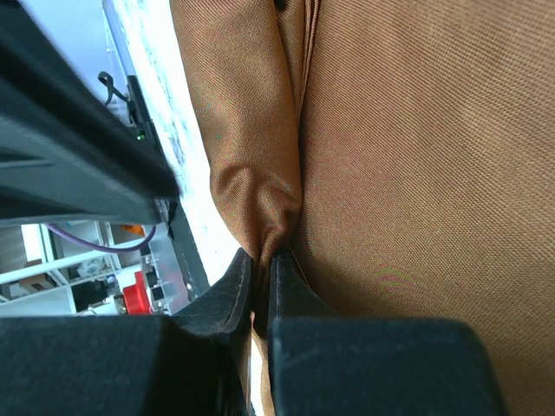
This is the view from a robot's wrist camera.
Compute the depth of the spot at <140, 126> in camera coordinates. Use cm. Maybe 43.7 centimeters.
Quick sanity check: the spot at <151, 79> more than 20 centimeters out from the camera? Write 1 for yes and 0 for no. 1
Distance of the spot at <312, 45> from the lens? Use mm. It's roughly 107 millimeters from the lens.
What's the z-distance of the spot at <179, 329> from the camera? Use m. Looks like 0.040 meters.
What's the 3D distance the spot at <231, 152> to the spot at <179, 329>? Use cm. Around 8.8 centimeters, point to point.
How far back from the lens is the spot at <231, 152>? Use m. The camera is 0.120 meters from the spot at <231, 152>.
